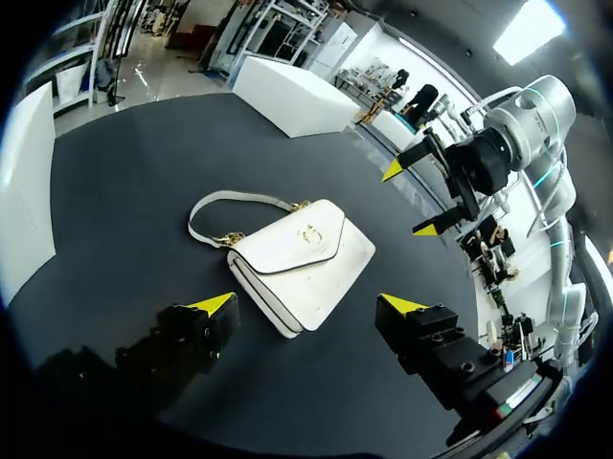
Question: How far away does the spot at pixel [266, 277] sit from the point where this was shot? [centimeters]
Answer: approx. 21.4 cm

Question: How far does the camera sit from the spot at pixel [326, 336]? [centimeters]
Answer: approx. 26.5 cm

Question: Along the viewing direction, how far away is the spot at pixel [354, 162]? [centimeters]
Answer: approx. 67.9 cm

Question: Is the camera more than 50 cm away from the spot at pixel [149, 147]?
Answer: no

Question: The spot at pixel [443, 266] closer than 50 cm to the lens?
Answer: no

